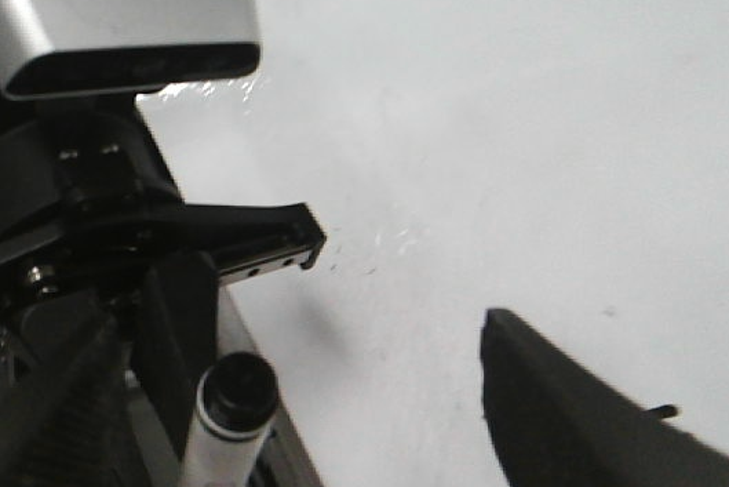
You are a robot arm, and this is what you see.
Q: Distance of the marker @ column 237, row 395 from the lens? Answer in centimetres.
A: 12.4 centimeters
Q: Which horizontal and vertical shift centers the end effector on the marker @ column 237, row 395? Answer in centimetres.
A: left: 1.3 centimeters, down: 1.1 centimeters
